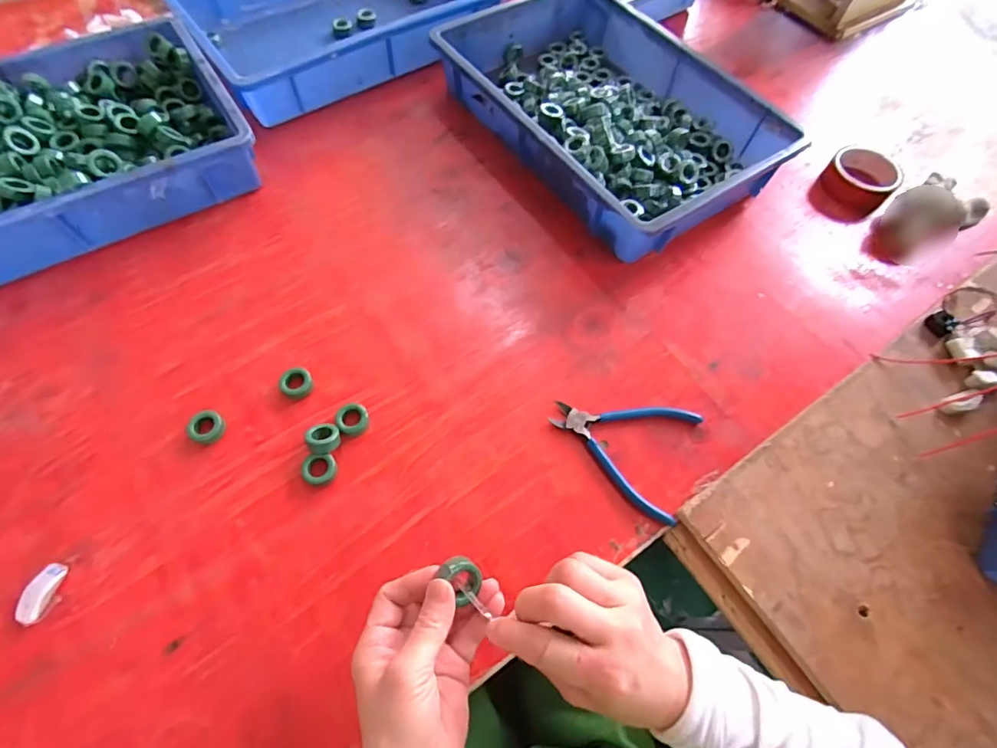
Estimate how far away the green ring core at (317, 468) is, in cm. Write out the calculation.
Edge pixels: (301, 470), (337, 470)
True size across the line of sight ≈ 3.4 cm
Apparent size = 337 - 301 = 36 px
Focal length ≈ 490 px
Depth = focal length · true size / apparent size = 490 · 3.4 / 36 = 46.3 cm
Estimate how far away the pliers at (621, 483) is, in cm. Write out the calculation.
Edge pixels: (556, 402), (673, 526)
True size across the line of sight ≈ 16.8 cm
Apparent size = √((673 - 556)² + (526 - 402)²) = 170 px
Depth = focal length · true size / apparent size = 490 · 16.8 / 170 = 48.4 cm
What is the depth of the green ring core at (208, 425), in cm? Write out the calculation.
Edge pixels: (186, 427), (226, 427)
True size across the line of sight ≈ 3.8 cm
Apparent size = 226 - 186 = 40 px
Depth = focal length · true size / apparent size = 490 · 3.8 / 40 = 46.5 cm
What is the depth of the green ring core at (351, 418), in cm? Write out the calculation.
Edge pixels: (334, 419), (369, 419)
True size across the line of sight ≈ 3.4 cm
Apparent size = 369 - 334 = 35 px
Depth = focal length · true size / apparent size = 490 · 3.4 / 35 = 47.6 cm
